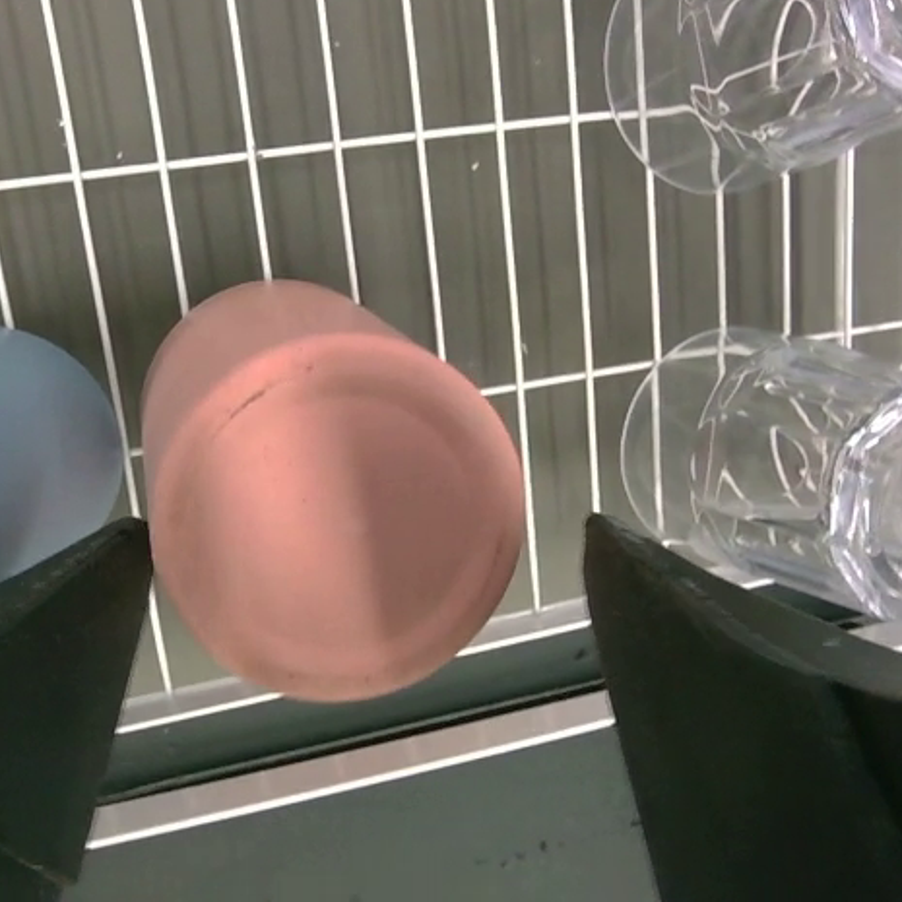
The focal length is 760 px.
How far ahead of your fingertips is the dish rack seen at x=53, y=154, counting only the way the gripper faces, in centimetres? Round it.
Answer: 13
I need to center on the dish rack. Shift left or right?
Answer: left
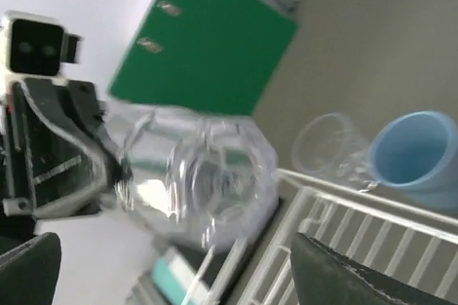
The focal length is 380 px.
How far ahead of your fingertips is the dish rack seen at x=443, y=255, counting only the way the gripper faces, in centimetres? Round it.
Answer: 12
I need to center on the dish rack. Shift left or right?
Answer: right
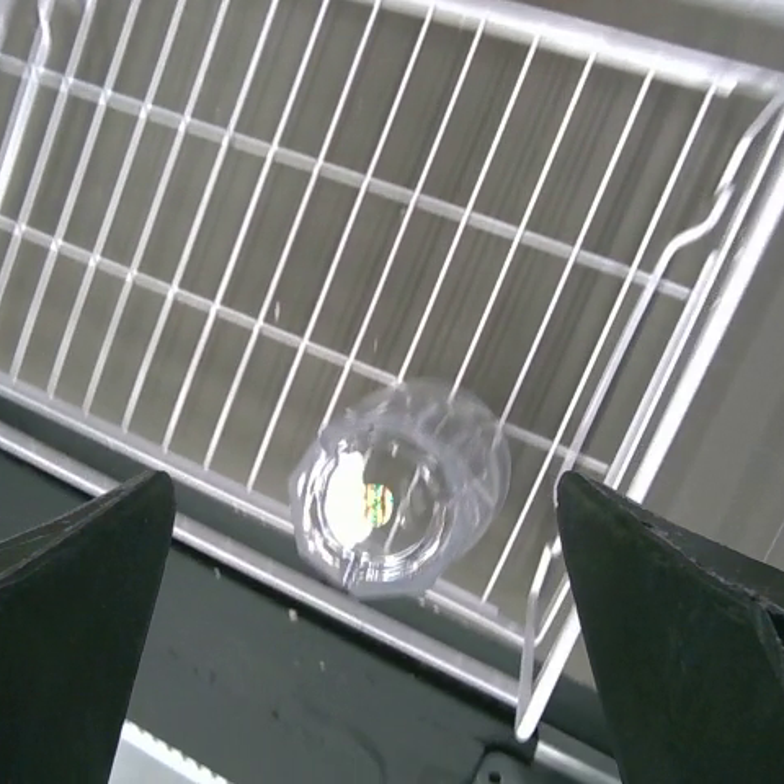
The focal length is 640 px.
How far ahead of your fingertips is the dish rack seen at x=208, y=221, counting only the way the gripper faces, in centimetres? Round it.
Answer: 24
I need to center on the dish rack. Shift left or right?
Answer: left
